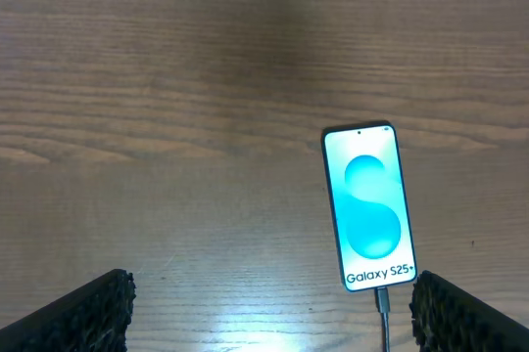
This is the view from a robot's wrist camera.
the phone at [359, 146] left/right of gripper: Right.
forward gap from the fingertips along the gripper's axis to the phone: 0.22 m.
